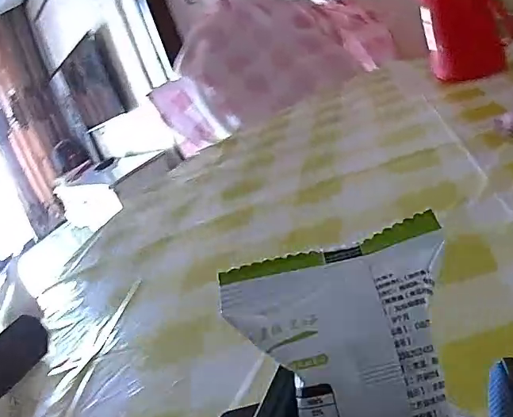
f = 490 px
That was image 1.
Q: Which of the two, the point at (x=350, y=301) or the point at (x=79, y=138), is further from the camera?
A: the point at (x=79, y=138)
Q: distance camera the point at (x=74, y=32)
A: 3.89 m
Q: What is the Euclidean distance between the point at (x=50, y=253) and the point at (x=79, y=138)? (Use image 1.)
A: 1.30 m
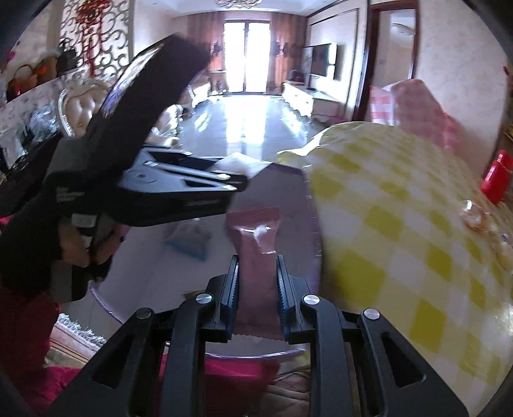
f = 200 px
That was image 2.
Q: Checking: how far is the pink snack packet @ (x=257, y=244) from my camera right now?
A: 0.12 m
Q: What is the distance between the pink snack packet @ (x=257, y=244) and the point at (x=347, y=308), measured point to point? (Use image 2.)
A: 0.12 m
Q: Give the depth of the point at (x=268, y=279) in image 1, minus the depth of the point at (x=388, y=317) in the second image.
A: -0.04 m
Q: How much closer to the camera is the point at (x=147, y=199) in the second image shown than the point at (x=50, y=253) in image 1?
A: 4.39 m
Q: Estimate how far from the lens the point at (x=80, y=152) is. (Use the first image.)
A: 5.21 m
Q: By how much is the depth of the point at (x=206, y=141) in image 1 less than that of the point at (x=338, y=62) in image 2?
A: 0.91 m
